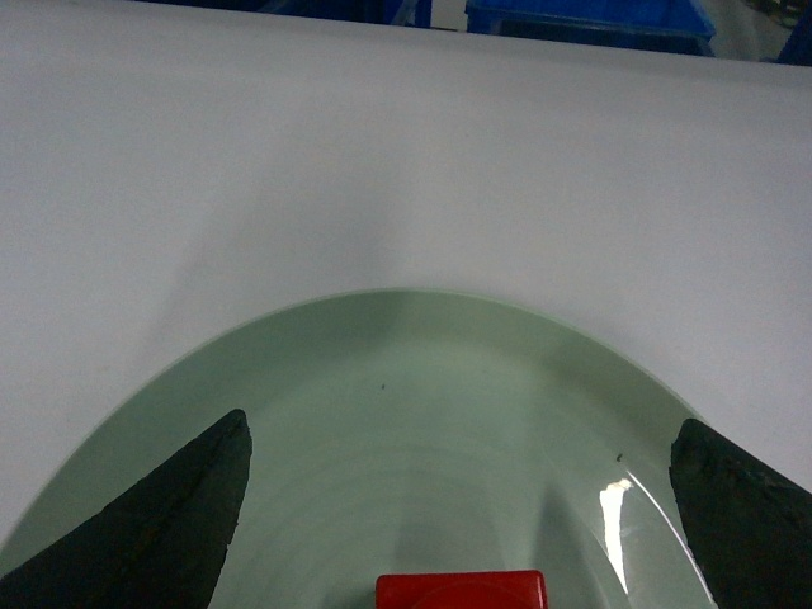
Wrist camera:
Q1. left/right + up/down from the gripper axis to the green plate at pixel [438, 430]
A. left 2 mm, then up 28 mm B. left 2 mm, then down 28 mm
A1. B.

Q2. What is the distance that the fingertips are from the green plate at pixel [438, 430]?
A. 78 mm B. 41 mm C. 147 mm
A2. B.

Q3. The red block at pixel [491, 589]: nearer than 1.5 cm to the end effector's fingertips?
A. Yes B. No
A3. B.

